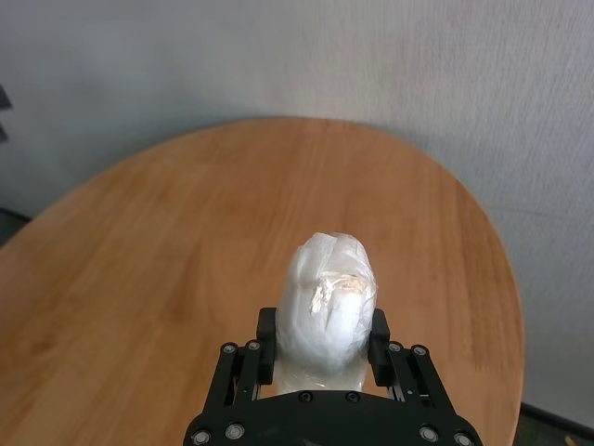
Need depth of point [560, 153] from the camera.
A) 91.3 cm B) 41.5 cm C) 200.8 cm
B) 41.5 cm
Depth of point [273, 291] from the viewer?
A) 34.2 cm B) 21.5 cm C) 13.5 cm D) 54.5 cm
A) 34.2 cm
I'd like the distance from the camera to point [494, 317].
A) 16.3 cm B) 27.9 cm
B) 27.9 cm
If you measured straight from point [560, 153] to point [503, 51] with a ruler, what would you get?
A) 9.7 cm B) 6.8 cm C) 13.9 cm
C) 13.9 cm
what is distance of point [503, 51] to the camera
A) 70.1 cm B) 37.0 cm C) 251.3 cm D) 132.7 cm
B) 37.0 cm
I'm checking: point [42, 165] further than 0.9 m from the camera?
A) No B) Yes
B) Yes
